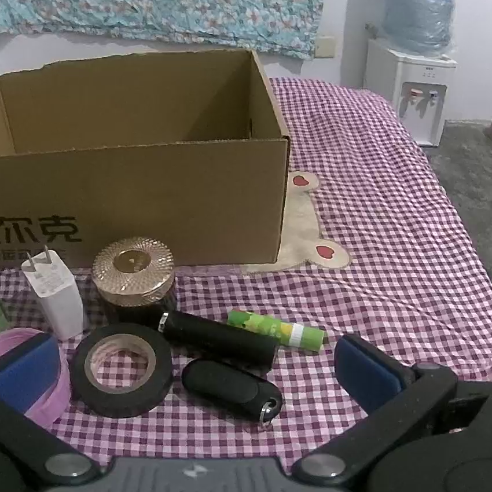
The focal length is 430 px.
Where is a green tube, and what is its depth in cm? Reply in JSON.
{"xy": [274, 330], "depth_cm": 29.3}
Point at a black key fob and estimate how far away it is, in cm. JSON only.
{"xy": [230, 389], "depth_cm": 26.2}
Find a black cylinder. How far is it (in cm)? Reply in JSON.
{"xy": [219, 342], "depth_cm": 28.4}
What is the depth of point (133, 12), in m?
1.35
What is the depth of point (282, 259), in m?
0.36
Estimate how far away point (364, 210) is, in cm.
41.2
